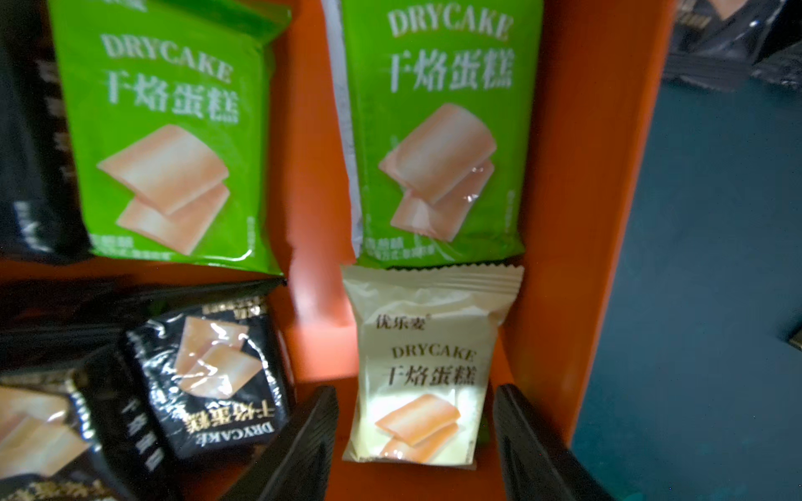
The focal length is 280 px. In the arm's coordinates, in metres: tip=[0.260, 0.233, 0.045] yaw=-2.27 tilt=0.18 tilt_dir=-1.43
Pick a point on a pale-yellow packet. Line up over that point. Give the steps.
Pale-yellow packet: at (423, 368)
Going straight down, the gripper lands at: (418, 402)
Gap right in the image: about 0.002 m
Gap up in the image: about 0.013 m
Image right, in the arm's axes = (cos(yaw), sin(yaw)) = (cos(-2.27), sin(-2.27)) = (-0.644, -0.765)
Image up, in the arm's axes = (-sin(yaw), cos(yaw)) = (0.765, -0.644)
Move = gap right * image right + gap up * image up = 0.002 * (-0.644, -0.765) + 0.013 * (0.765, -0.644) = (0.009, -0.010) m
Goal = tip + move = (0.260, 0.233) + (0.009, -0.010) = (0.269, 0.223) m
Length of the move = sqrt(0.009^2 + (-0.010)^2) = 0.013 m
Lined up before moving (within 0.02 m)? 0.013 < 0.02, so yes
